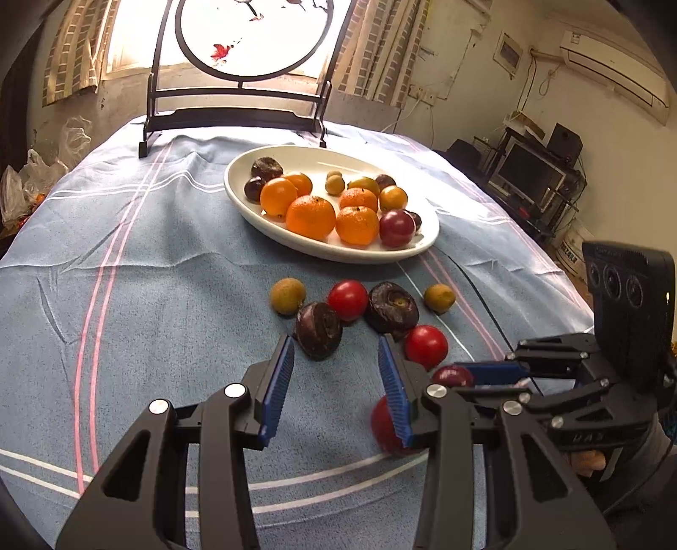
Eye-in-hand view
Query: Where along the depth axis is the black stand at <237, 114>, counting from the camera, in centimeters? Write "N/A" for anything that's not in the picture.
Result: 40.7 centimeters
Query: Locate the tablecloth and estimate the distance from the camera (centimeters). Write "N/A" for anything that's not in the picture.
Result: <140, 262>, 17.3 centimeters
Query: Find the distance between the white plate and the camera. Answer in centimeters. Write "N/A" for anything that's not in the picture.
Result: 26.7 centimeters
Query: How far away from the viewer does the point at <179, 240> sit, in centimeters?
Result: 19.4 centimeters
